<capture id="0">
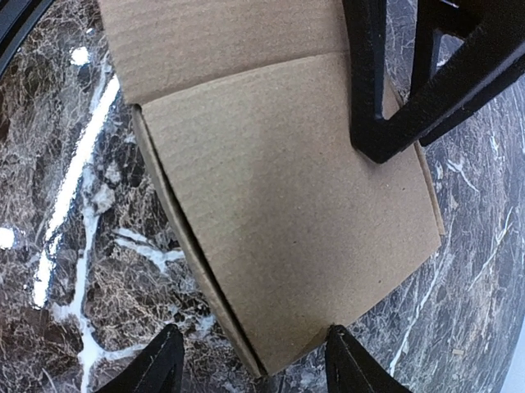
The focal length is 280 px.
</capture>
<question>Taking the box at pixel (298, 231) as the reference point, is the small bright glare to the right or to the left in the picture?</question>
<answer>left</answer>
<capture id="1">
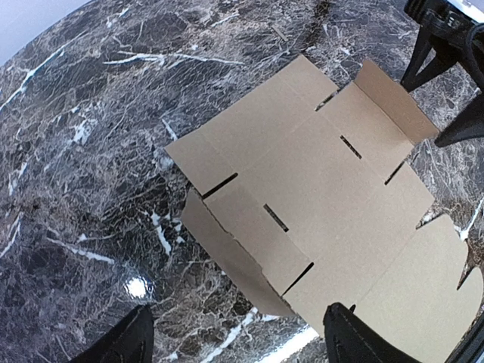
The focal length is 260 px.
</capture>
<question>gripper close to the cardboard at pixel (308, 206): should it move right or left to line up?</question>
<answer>right</answer>
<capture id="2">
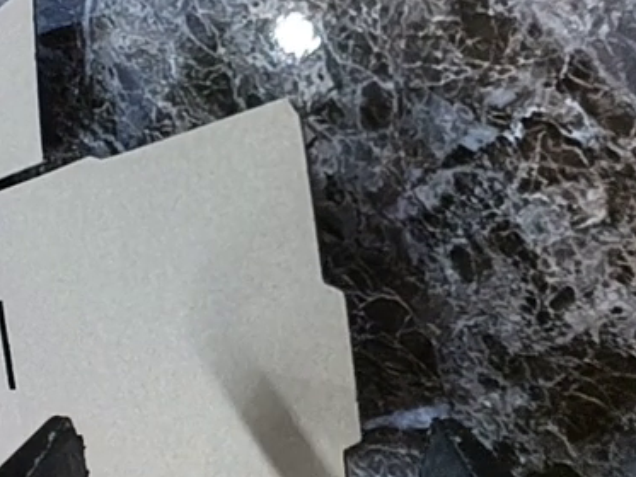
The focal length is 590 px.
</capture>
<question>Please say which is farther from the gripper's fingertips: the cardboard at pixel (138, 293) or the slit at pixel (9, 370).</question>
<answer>slit</answer>
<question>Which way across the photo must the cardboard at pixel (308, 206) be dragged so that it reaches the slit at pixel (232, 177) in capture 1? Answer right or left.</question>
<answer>left</answer>
